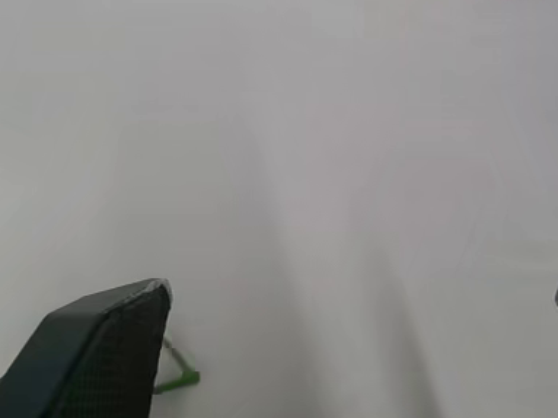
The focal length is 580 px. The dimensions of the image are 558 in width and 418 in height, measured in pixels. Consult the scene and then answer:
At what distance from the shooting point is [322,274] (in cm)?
18.0

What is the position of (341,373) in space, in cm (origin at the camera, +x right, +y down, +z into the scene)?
(1.8, 4.7, 16.1)

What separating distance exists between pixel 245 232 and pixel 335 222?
0.036 m

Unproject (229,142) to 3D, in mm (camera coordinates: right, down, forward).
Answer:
(-16, -22, 196)

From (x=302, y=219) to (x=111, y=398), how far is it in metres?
0.122

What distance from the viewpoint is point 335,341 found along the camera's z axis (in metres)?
0.167

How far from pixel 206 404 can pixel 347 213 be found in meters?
0.089

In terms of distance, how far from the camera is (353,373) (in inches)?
6.41

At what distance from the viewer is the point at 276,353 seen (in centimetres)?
15.6

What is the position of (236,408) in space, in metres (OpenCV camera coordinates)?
(-0.011, 0.050, 0.142)

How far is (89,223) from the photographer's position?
153 mm

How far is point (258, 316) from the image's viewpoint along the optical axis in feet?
0.527

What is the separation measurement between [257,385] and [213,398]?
1.3cm

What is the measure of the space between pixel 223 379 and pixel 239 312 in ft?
0.067

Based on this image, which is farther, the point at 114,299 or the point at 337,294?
the point at 337,294

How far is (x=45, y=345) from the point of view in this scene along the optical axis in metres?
0.070

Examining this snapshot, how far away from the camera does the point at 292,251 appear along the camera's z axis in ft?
0.592

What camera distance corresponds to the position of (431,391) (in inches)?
6.74

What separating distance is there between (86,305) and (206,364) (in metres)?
0.069
